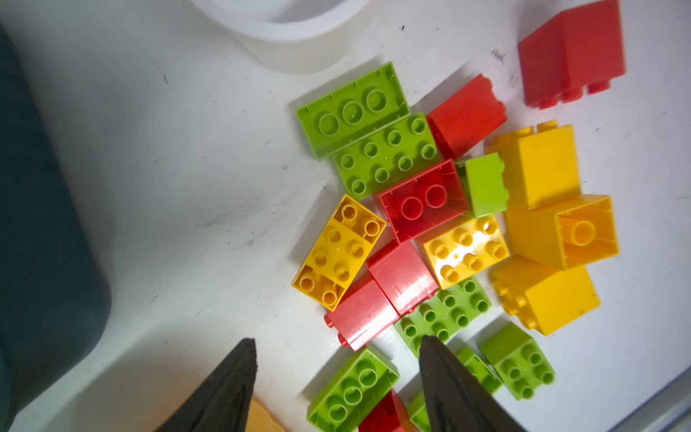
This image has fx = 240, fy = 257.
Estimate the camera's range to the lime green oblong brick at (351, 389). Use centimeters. 17.4cm.
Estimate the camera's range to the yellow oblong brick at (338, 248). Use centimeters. 15.0cm.
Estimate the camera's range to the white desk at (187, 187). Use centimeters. 16.1cm.
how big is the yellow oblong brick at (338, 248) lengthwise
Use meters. 0.063m.
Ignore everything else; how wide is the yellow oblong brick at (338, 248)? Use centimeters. 3.2cm.
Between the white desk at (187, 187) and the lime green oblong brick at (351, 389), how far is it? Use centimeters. 17.3cm.
